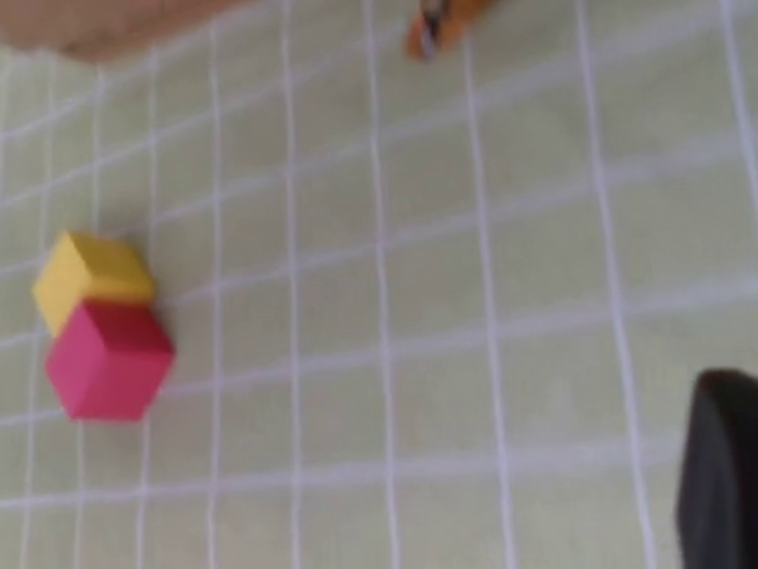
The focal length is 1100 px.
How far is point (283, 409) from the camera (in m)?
0.421
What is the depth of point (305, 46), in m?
0.460
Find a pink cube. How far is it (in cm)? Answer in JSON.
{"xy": [113, 354], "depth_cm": 45.9}
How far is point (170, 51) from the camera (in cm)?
52.6
